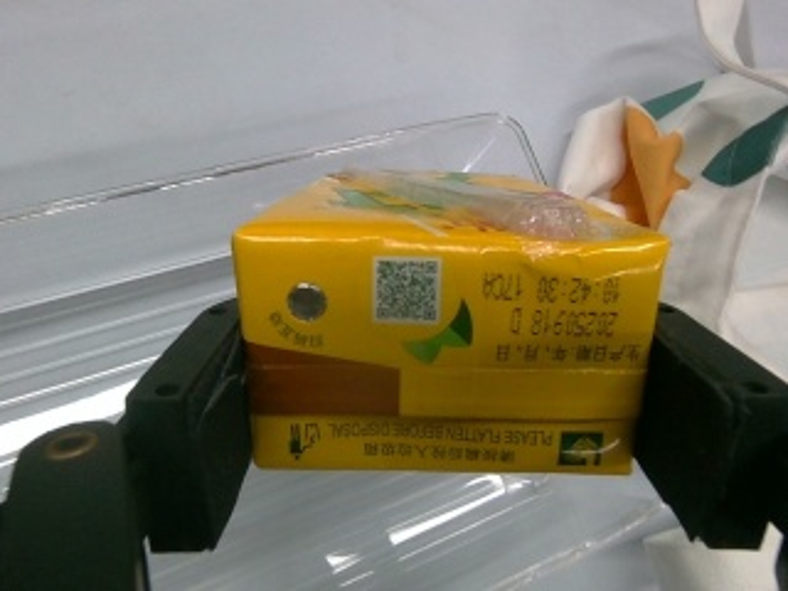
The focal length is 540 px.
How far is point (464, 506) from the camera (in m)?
0.246
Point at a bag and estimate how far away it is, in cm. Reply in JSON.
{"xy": [752, 163], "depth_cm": 22.1}
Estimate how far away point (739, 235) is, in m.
0.206
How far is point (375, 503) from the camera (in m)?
0.237
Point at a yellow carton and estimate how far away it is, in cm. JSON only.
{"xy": [446, 333], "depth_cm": 7.9}
